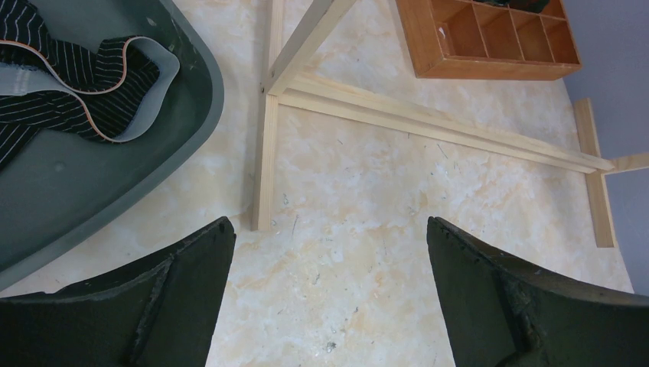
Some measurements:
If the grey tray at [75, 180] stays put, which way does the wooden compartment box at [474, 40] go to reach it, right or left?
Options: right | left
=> left
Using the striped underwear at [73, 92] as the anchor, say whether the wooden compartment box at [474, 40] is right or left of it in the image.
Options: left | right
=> right
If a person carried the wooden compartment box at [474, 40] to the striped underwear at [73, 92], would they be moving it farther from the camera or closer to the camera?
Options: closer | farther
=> closer
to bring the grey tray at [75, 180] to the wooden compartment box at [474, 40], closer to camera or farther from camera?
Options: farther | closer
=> farther
